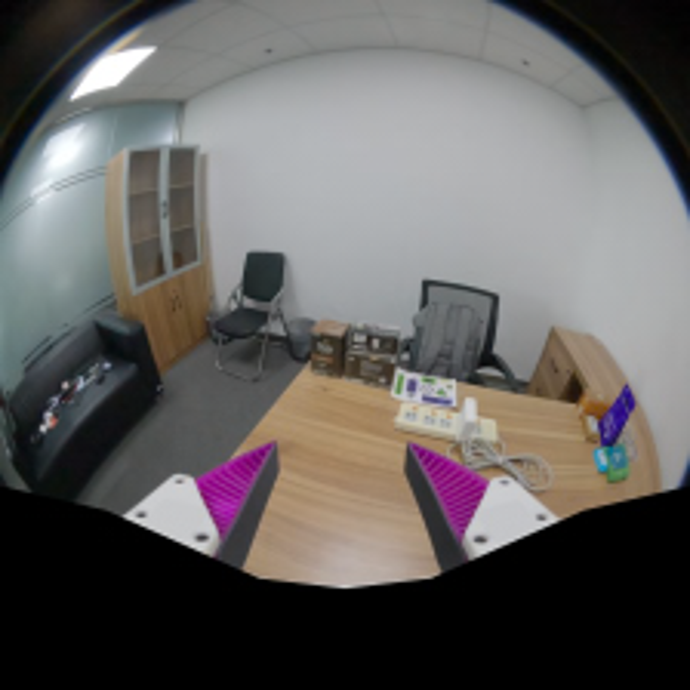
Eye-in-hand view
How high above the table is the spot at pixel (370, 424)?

approximately 0.0 inches

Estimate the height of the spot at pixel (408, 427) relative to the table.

approximately 0.8 inches

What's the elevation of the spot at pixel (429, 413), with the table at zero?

approximately 1.2 inches

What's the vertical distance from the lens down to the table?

approximately 19.7 inches

